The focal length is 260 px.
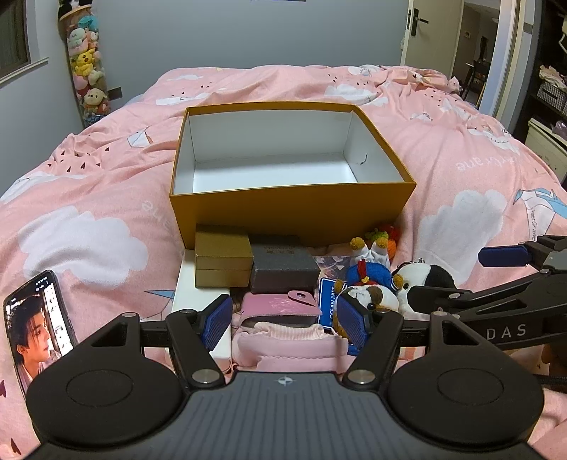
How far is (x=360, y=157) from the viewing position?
1.418 ft

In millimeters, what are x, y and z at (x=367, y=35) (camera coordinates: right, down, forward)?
(650, -1598, 1564)

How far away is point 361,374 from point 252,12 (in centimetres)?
216.2

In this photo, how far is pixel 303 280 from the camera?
0.282 metres

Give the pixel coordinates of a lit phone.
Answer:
(37, 324)

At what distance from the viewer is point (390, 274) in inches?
10.43

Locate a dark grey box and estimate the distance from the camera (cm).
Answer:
(284, 269), 27.2 cm

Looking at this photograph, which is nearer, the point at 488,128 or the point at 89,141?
the point at 89,141

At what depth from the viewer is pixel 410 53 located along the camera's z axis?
1564mm

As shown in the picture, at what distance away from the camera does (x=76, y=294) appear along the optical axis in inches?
6.57

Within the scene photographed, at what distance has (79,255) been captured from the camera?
0.194 meters

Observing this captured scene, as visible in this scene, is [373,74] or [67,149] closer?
[67,149]

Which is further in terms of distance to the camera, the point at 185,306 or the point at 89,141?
the point at 89,141

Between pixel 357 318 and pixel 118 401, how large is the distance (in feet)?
0.300

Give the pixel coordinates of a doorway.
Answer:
(475, 46)

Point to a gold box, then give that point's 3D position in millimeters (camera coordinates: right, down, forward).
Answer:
(222, 260), at (-61, 23, 255)

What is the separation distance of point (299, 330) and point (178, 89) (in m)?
0.949

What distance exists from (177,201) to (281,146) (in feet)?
0.887

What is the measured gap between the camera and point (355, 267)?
0.278m

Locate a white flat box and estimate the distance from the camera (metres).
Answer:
[193,288], 0.262 metres

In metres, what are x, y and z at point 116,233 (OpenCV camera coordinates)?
(-0.175, -0.005, 0.234)

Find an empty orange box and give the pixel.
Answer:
[291,209]

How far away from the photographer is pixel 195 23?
1.360 m
